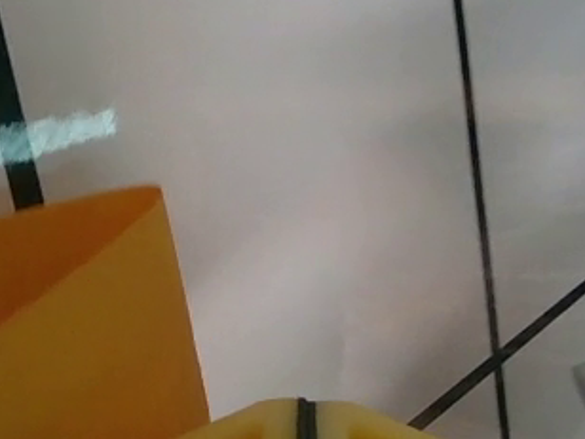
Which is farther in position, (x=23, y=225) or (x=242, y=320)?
(x=242, y=320)

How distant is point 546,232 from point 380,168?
0.07 m

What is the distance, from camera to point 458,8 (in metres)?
0.16

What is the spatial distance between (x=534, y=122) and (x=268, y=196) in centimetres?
8.8

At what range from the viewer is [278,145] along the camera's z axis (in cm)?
12.5

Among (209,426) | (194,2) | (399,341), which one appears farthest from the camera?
(399,341)

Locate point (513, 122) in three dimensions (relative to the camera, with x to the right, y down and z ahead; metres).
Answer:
(0.052, -0.023, 0.176)

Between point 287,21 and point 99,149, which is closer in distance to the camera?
point 99,149

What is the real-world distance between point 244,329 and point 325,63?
0.157 feet

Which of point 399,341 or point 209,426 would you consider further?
point 399,341

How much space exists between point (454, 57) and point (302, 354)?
0.230 feet

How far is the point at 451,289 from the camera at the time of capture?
0.540 feet

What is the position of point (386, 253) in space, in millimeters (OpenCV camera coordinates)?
(18, 6, 148)

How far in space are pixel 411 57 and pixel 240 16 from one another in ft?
0.14

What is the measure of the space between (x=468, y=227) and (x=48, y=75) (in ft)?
0.33

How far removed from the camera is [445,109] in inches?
6.17

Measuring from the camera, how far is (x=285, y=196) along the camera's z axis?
128mm

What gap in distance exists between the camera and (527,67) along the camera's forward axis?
17.8 cm

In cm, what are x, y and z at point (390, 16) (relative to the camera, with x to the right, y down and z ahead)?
(1.9, -3.9, 14.2)

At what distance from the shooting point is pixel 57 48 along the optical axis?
3.82 inches

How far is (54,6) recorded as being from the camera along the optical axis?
0.314 feet

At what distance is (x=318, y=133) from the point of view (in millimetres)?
131

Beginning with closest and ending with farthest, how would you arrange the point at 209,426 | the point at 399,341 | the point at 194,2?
the point at 209,426 < the point at 194,2 < the point at 399,341
